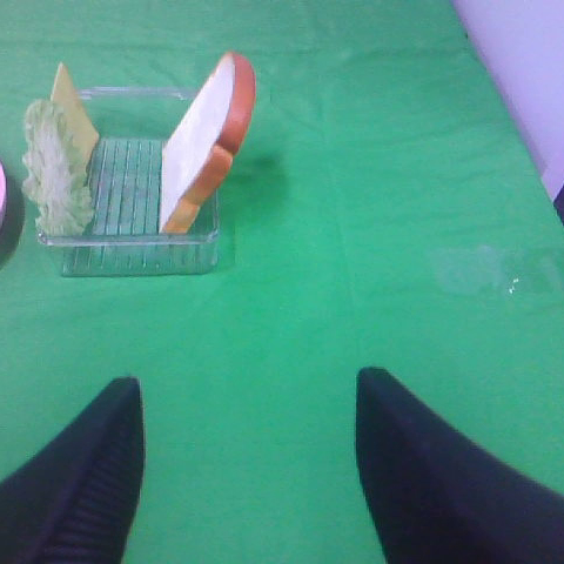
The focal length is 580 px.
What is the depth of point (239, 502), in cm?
35.2
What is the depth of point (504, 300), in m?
0.466
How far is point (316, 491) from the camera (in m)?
0.359
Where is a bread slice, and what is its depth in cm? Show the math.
Position in the image: (203, 143)
Opposite edges: (160, 216), (253, 69)
Size in pixels = √((253 − 160)² + (216 − 69)²) = 174 px
Real size ≈ 13.9 cm
Distance from the camera = focal length × real size / size in pixels = 580 × 13.9 / 174 = 46.3 cm
